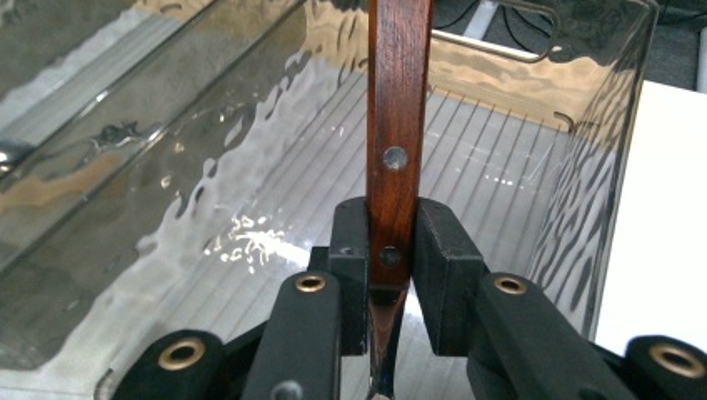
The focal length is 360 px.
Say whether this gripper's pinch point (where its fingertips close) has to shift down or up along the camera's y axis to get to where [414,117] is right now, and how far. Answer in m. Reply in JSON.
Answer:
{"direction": "up", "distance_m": 0.025}

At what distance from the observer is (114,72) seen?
272 millimetres

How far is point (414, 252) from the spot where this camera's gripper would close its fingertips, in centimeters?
2.3

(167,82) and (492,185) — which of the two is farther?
(492,185)

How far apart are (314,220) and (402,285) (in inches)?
4.24

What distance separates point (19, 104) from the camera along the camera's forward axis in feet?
0.82

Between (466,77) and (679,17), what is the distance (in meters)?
1.77

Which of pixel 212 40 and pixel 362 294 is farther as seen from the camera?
pixel 212 40

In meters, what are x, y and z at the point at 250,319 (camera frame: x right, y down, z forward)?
(-0.048, 0.056, 0.169)

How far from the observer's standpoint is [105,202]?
124 millimetres

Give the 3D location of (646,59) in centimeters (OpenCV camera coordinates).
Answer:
(11.5, -5.5, 14.1)

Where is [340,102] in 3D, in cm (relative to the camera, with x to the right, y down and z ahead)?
(-0.8, -6.5, 24.1)

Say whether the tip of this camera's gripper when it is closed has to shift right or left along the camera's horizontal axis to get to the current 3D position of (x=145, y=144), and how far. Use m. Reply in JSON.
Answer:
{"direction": "left", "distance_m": 0.084}

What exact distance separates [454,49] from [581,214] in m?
0.14

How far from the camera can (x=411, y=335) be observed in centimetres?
16.3

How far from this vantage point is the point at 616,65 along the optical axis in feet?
0.59

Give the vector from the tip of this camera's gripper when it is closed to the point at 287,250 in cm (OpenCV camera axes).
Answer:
(-4.2, 2.0, 7.4)

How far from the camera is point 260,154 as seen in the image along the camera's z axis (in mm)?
198

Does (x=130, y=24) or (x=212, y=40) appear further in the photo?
(x=130, y=24)

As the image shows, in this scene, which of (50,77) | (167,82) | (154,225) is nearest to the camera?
(154,225)

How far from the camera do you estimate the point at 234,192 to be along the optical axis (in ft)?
0.62

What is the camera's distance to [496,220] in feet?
0.63

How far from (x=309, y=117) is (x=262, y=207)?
67 millimetres

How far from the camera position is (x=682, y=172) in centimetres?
20.0

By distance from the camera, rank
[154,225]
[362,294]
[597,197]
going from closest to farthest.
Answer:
[362,294], [597,197], [154,225]

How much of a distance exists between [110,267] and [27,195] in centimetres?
4.0

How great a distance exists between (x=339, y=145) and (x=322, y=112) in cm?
3.1
